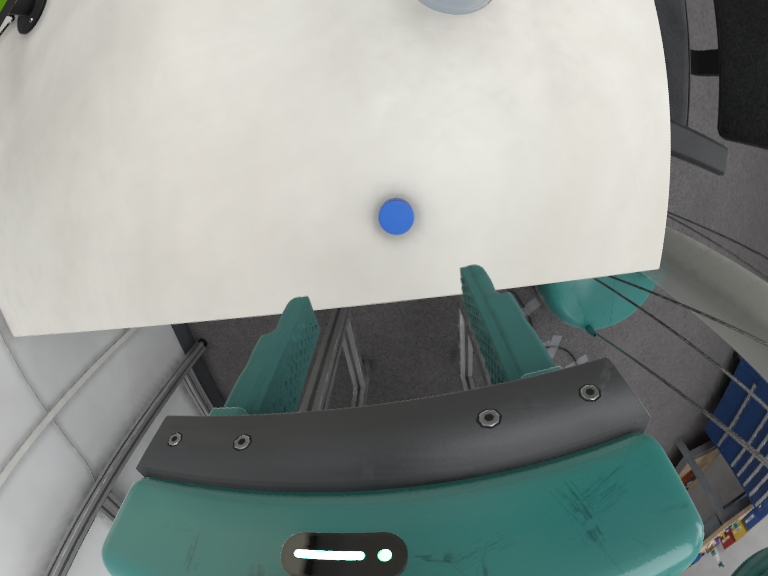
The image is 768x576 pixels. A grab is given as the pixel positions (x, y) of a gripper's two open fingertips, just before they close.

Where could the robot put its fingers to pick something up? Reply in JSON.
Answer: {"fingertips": [[369, 214], [423, 213]]}

